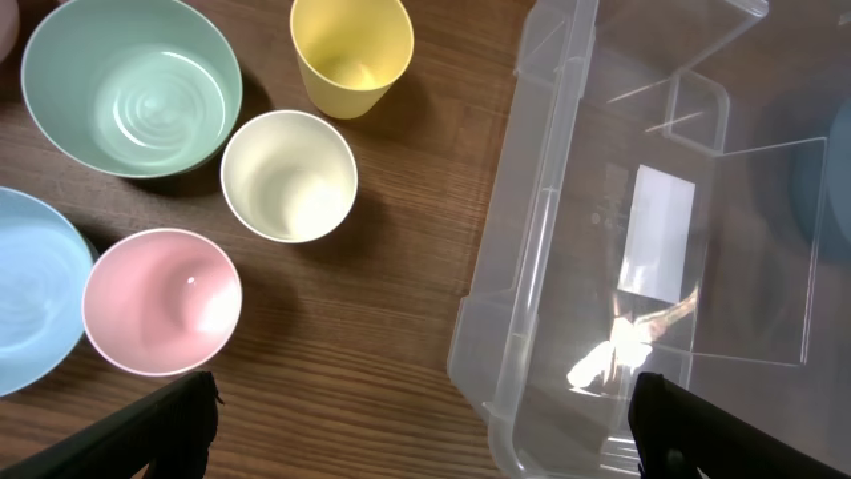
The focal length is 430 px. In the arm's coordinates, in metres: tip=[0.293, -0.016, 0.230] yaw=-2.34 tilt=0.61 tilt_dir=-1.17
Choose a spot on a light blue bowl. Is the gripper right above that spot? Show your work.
Light blue bowl: pixel (45, 253)
Where the gripper would land: (340, 314)
Offset right in the image ≈ -0.194 m
Offset up in the image ≈ 0.042 m
Image right, in the arm's axes = (cos(yaw), sin(yaw)) = (cos(-2.34), sin(-2.34)) = (-0.696, -0.718)
Image up, in the arm's axes = (-sin(yaw), cos(yaw)) = (0.718, -0.696)
Move = offset right · image right + offset up · image up = -0.194 · (-0.696, -0.718) + 0.042 · (0.718, -0.696) = (0.165, 0.110) m
Target = tip + move = (0.293, -0.016) + (0.165, 0.110) = (0.458, 0.094) m
Length of the move = √(0.165² + 0.110²) = 0.198 m
Lined up (within 0.02 m)? 0.198 ≥ 0.02, so no
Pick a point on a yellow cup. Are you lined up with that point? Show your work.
Yellow cup: pixel (353, 33)
Where the gripper would land: (340, 314)
Offset right in the image ≈ 0.001 m
Offset up in the image ≈ 0.209 m
Image right, in the arm's axes = (cos(yaw), sin(yaw)) = (cos(-2.34), sin(-2.34)) = (-0.696, -0.718)
Image up, in the arm's axes = (-sin(yaw), cos(yaw)) = (0.718, -0.696)
Move = offset right · image right + offset up · image up = 0.001 · (-0.696, -0.718) + 0.209 · (0.718, -0.696) = (0.149, -0.146) m
Target = tip + move = (0.293, -0.016) + (0.149, -0.146) = (0.442, -0.162) m
Length of the move = √(0.149² + (-0.146)²) = 0.209 m
Lined up (within 0.02 m)? 0.209 ≥ 0.02, so no
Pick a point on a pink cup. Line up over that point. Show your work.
Pink cup: pixel (164, 290)
Where the gripper would land: (340, 314)
Offset right in the image ≈ -0.121 m
Offset up in the image ≈ 0.018 m
Image right, in the arm's axes = (cos(yaw), sin(yaw)) = (cos(-2.34), sin(-2.34)) = (-0.696, -0.718)
Image up, in the arm's axes = (-sin(yaw), cos(yaw)) = (0.718, -0.696)
Move = offset right · image right + offset up · image up = -0.121 · (-0.696, -0.718) + 0.018 · (0.718, -0.696) = (0.097, 0.074) m
Target = tip + move = (0.293, -0.016) + (0.097, 0.074) = (0.390, 0.058) m
Length of the move = √(0.097² + 0.074²) = 0.122 m
Lined up before moving (within 0.02 m)? 0.122 ≥ 0.02, so no
